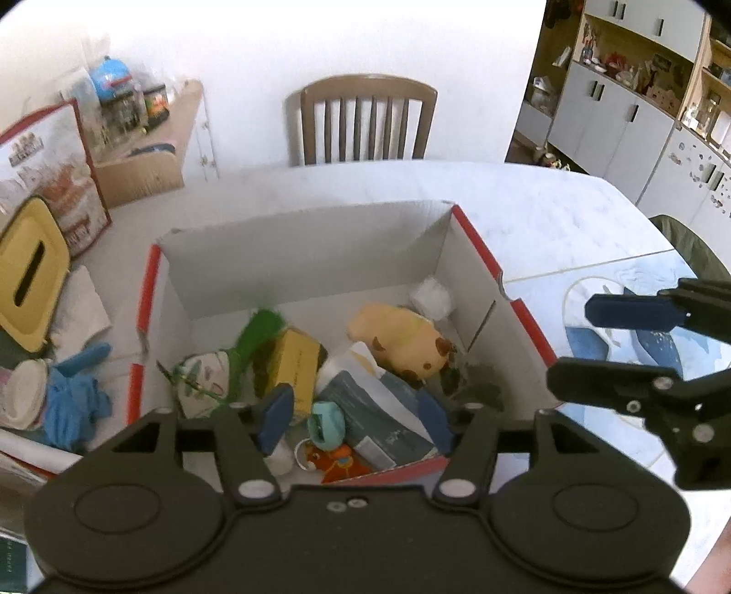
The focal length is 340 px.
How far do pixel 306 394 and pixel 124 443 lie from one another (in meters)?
0.183

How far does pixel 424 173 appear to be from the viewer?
54.2cm

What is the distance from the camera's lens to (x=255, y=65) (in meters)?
0.818

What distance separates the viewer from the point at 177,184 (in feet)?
1.609

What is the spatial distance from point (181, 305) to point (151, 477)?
0.284 metres

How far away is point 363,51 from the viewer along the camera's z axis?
34.59 inches

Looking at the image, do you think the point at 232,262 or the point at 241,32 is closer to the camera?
the point at 232,262

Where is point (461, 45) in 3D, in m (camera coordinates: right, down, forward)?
(0.371, -0.972, 0.917)

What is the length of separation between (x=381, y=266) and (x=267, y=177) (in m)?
0.288

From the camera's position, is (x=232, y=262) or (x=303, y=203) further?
(x=303, y=203)

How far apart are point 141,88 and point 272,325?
0.841 m

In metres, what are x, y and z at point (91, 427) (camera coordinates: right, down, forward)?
(-0.254, 0.108, 0.236)

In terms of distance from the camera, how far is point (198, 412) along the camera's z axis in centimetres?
22.6

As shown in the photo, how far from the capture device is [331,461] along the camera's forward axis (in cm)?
24.4

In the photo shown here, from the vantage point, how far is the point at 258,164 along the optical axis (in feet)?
3.619

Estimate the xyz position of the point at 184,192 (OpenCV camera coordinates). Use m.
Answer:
(-0.282, -0.194, 0.475)

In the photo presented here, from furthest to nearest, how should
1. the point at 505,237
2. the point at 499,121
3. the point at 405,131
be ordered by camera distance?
the point at 499,121
the point at 405,131
the point at 505,237

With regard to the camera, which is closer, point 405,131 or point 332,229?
point 332,229

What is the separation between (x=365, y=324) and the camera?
0.249 meters

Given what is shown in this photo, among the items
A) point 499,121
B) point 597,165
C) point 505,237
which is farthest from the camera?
point 597,165

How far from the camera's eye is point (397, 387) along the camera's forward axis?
0.232 meters

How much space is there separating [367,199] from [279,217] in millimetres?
234

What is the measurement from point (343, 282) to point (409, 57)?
1.047 meters
